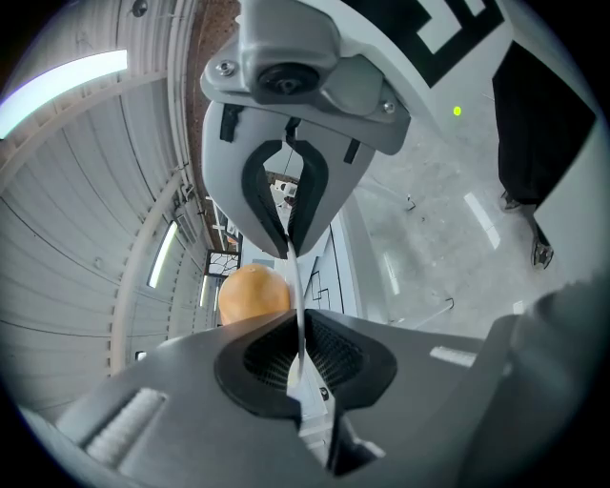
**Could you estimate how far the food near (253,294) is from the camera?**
96 millimetres

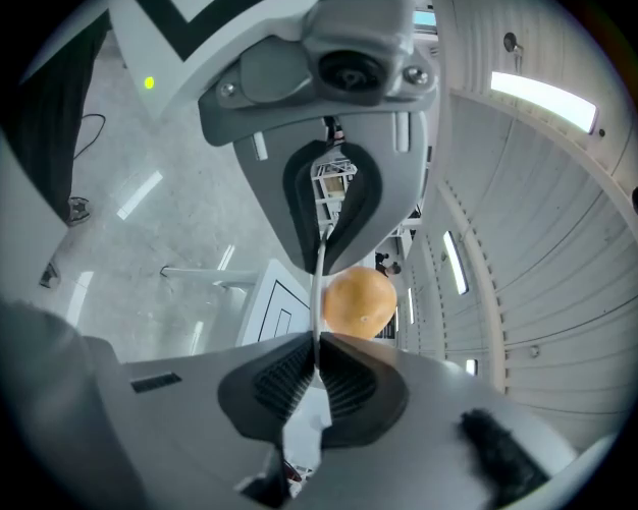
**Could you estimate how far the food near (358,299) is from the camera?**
111 millimetres

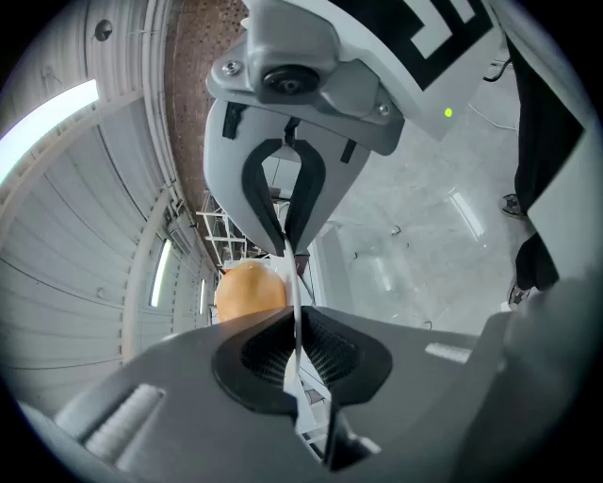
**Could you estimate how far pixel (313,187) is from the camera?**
92 millimetres

